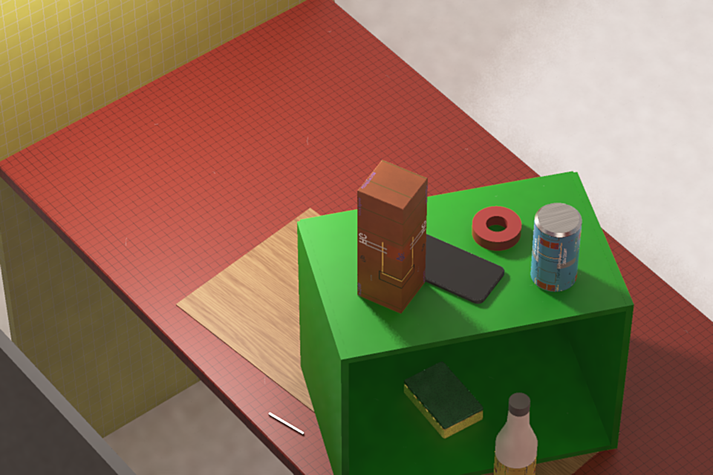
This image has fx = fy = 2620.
- the phone @ (460, 271) camera depth: 3.73 meters
- the can @ (555, 247) to the phone @ (460, 271) straight line: 0.16 meters
- more distant of the bottle @ (516, 441) / the surface at (654, 130): The surface at (654, 130)
- depth of the surface at (500, 248): 3.77 meters
- the can @ (555, 247) depth: 3.65 meters
- estimated depth of the surface at (482, 367): 4.03 meters
